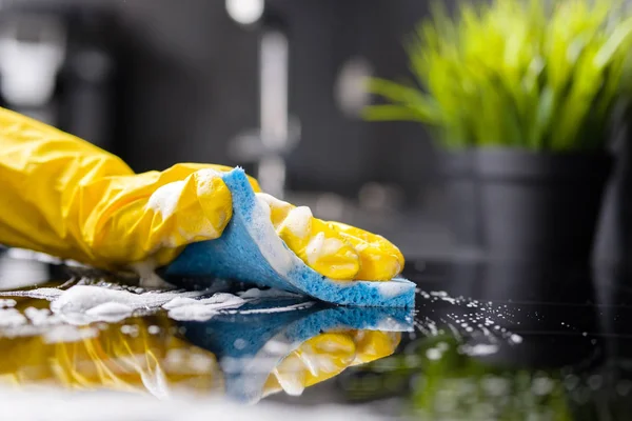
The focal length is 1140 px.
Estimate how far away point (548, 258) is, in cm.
83.5
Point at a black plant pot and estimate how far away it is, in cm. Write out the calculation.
Location: (537, 203)
Edges: (453, 203), (600, 205)
Size in pixels = √((600 − 453)² + (205 − 203)²) = 147 px
Real size ≈ 10.8 cm
Distance = focal length × real size ÷ size in pixels = 1140 × 10.8 ÷ 147 = 83.8 cm
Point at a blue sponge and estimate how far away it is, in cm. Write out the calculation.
Location: (275, 259)
Edges: (191, 244), (412, 305)
Size in pixels = √((412 − 191)² + (305 − 244)²) = 229 px
Real size ≈ 11.6 cm
Distance = focal length × real size ÷ size in pixels = 1140 × 11.6 ÷ 229 = 57.7 cm
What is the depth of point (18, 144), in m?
0.642
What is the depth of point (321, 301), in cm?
59.6
